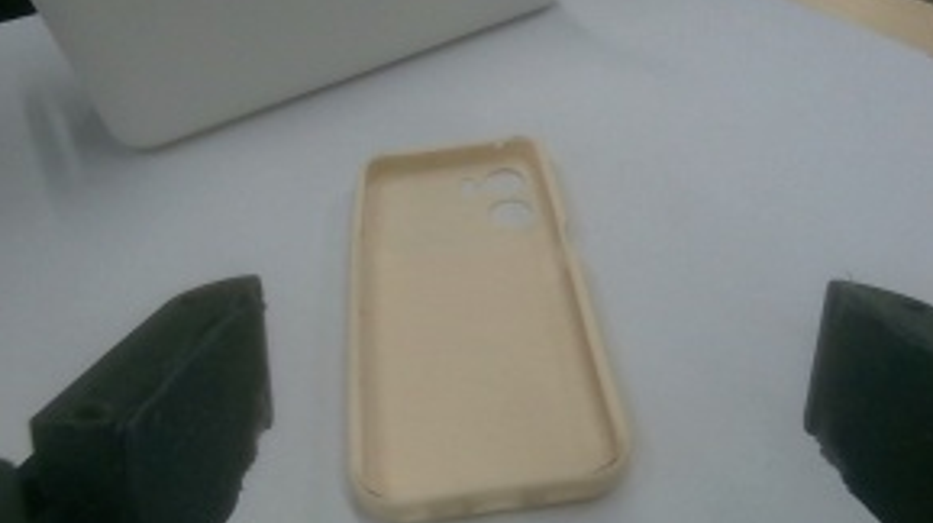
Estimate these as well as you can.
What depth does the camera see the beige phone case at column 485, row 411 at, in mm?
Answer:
222 millimetres
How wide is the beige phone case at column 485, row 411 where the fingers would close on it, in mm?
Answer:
83 millimetres
